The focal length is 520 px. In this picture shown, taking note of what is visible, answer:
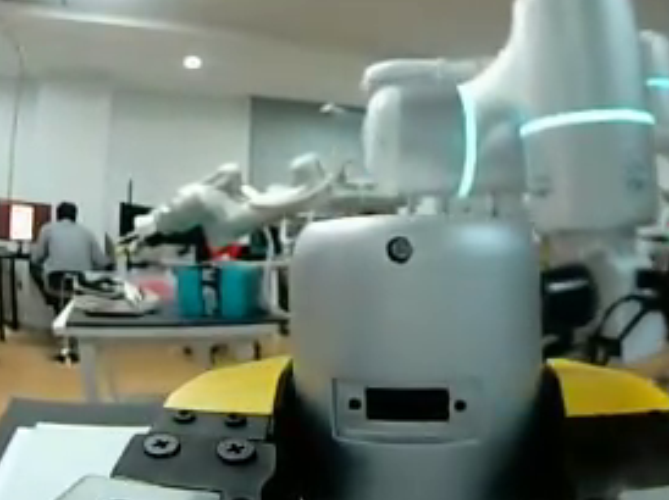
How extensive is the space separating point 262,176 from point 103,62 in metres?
1.876

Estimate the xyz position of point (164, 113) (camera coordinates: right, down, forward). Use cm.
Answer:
(-166.3, -122.7, 467.0)

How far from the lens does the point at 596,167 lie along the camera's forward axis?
0.974 ft

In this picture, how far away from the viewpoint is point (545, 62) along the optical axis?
31.0 cm

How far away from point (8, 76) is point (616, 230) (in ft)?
17.492

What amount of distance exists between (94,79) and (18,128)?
900 millimetres

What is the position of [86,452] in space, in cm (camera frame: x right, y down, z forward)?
(-29.1, 24.4, 52.0)

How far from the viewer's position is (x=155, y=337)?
1471mm

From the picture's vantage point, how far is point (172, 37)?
3743 mm

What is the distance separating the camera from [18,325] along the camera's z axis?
416.6cm

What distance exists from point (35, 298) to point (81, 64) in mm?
2185

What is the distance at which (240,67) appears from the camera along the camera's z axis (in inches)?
174.17

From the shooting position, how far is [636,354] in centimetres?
30.6

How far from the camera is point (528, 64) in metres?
0.323

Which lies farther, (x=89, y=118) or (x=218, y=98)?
(x=218, y=98)

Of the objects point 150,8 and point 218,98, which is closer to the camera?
point 150,8

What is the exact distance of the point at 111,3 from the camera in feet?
10.741

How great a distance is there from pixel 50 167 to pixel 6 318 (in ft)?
4.755

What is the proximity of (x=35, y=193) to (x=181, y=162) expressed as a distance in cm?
149.2

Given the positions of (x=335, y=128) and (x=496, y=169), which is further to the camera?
(x=335, y=128)

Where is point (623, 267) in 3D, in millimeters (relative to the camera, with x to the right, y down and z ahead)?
(185, 18, 300)

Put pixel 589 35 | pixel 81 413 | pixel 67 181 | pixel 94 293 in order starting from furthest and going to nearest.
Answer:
pixel 67 181 → pixel 94 293 → pixel 81 413 → pixel 589 35

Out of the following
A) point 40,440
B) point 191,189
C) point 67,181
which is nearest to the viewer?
point 40,440
